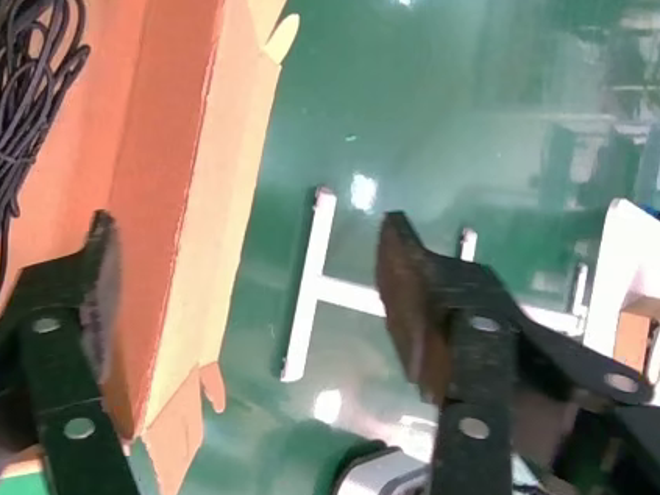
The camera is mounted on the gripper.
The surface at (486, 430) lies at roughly 0.10 metres from the camera.
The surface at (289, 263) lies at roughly 1.75 metres from the camera.
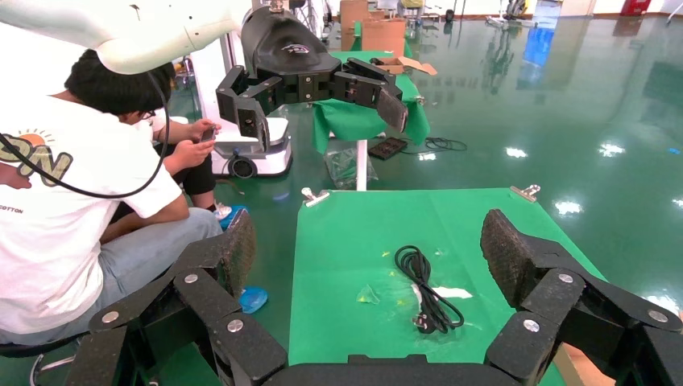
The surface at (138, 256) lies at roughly 0.96 metres from the camera.
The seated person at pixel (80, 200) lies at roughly 0.74 metres from the camera.
